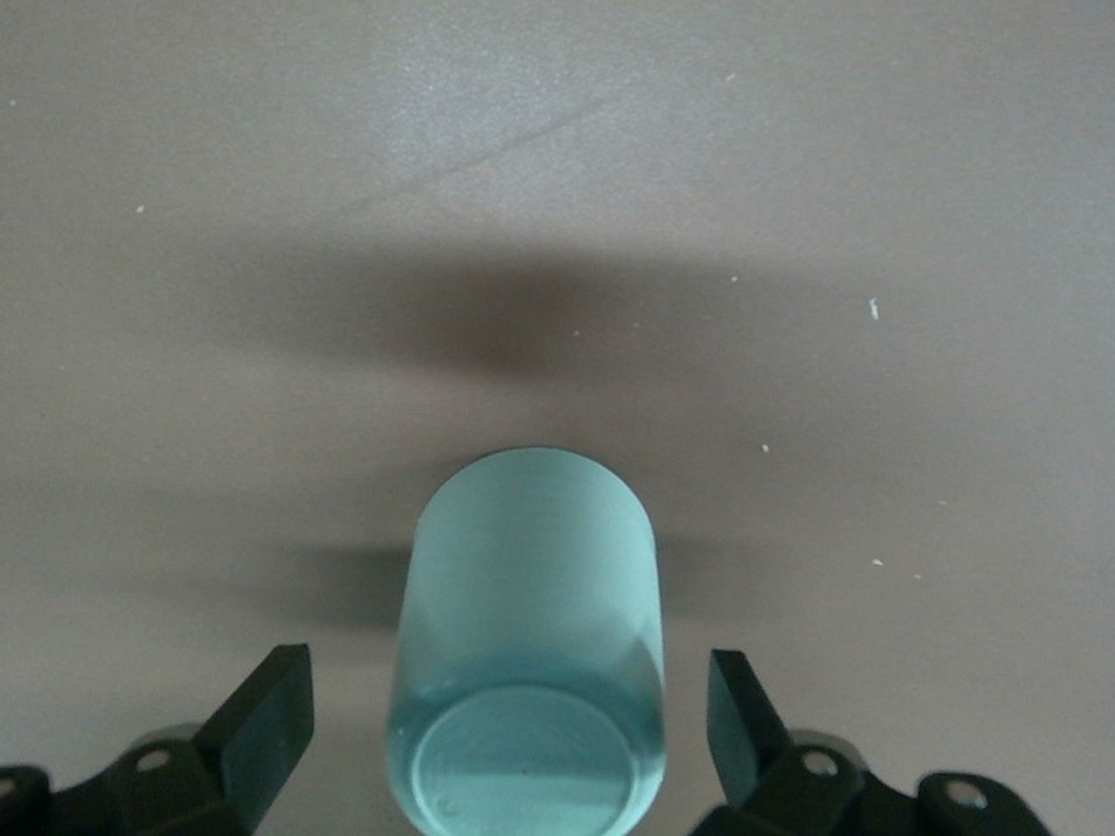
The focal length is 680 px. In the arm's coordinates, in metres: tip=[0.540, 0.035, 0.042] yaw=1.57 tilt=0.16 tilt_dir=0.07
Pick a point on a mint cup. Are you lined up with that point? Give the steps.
Mint cup: at (525, 723)
Spot straight below the gripper: (517, 666)
Error right in the image ≈ 0.003 m
Error up in the image ≈ 0.014 m (as if seen from straight overhead; perspective puts the point's pixel below the landing spot)
Image right, in the arm's axes = (cos(yaw), sin(yaw)) = (cos(1.57), sin(1.57)) = (0.001, 1.000)
Image up, in the arm's axes = (-sin(yaw), cos(yaw)) = (-1.000, 0.001)
Move = error right × image right + error up × image up = 0.003 × (0.001, 1.000) + 0.014 × (-1.000, 0.001) = (-0.014, 0.003) m
Goal = tip + move = (0.540, 0.035) + (-0.014, 0.003) = (0.526, 0.038) m
Distance to move = √((-0.014)² + 0.003²) = 0.014 m
Lined up (within 0.02 m)? 0.014 < 0.02, so yes
